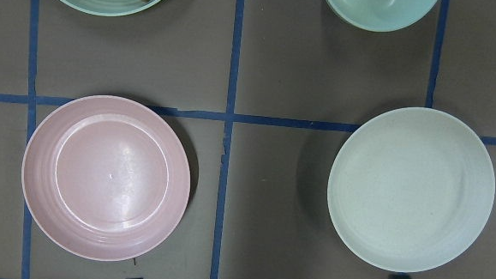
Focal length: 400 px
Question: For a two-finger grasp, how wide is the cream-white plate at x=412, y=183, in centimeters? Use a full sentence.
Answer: The physical width of the cream-white plate at x=412, y=183 comes out to 19.9 cm.

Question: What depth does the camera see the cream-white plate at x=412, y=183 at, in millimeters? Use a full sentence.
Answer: The cream-white plate at x=412, y=183 has a depth from the camera of 494 mm.

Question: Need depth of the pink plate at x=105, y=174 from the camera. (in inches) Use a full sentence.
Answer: The estimated depth of the pink plate at x=105, y=174 from the camera is 19.7 in.

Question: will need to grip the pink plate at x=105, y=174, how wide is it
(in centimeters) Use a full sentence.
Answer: Width-wise, the pink plate at x=105, y=174 comes in at 20.2 cm.

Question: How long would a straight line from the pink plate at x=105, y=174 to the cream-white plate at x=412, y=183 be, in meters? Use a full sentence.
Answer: The vector from the pink plate at x=105, y=174 to the cream-white plate at x=412, y=183 has a length of 0.383 m.

